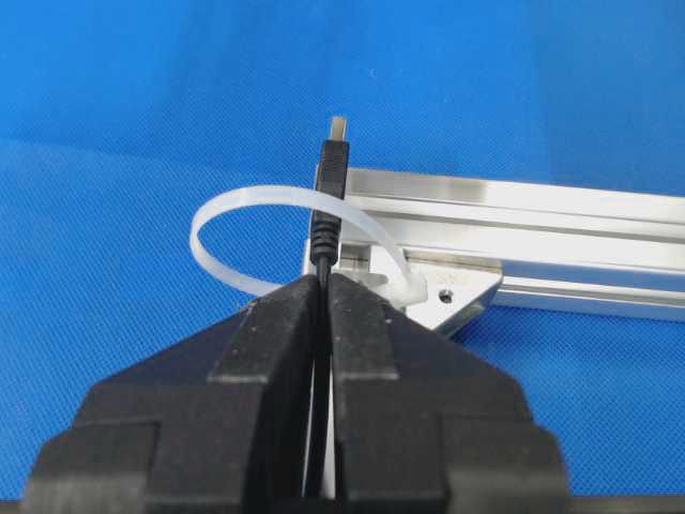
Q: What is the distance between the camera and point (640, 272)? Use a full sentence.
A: Point (640, 272) sits 0.195 m from the camera.
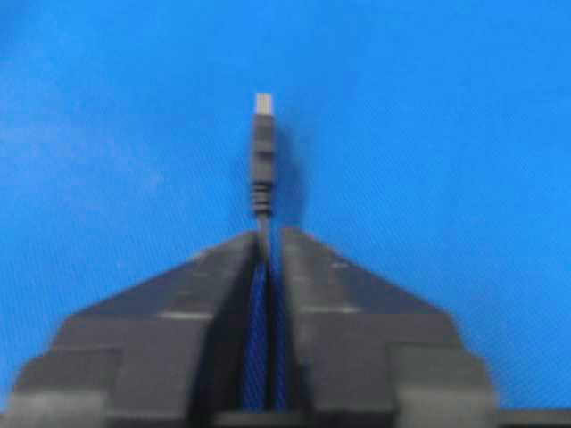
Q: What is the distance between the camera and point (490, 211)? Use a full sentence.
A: Point (490, 211) sits 0.176 m from the camera.
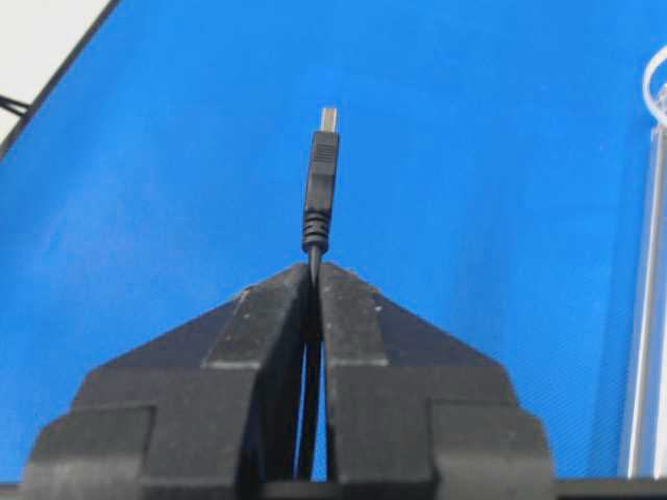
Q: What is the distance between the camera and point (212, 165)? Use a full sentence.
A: Point (212, 165) sits 0.286 m from the camera.
